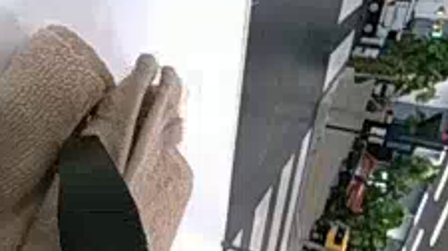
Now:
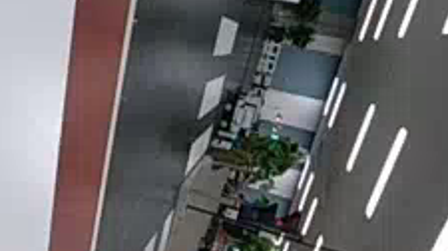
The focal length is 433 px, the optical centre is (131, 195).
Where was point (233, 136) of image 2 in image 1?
[381, 41]
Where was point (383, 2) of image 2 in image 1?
out of view
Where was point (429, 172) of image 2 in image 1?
out of view
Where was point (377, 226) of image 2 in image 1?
out of view
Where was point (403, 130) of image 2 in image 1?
out of view
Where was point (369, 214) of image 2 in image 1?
out of view
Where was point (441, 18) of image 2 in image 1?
out of view
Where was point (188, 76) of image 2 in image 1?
out of view
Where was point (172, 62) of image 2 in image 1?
out of view
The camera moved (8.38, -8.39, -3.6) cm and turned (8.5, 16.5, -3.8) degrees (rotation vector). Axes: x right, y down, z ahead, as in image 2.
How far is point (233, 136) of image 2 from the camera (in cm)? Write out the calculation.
Match in image 1: (381, 41)
Lens distortion: small
With the camera's turn undone = (381, 41) rotated by (-8.5, -16.5, 3.8) degrees = (235, 134)
Parallax in x = 235 - 233 = 2 px, too small to triangulate
Depth ≈ 933.8 cm
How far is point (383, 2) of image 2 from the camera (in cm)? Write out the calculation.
Match in image 1: out of view, so can't triangulate
Depth ≈ 929.9 cm
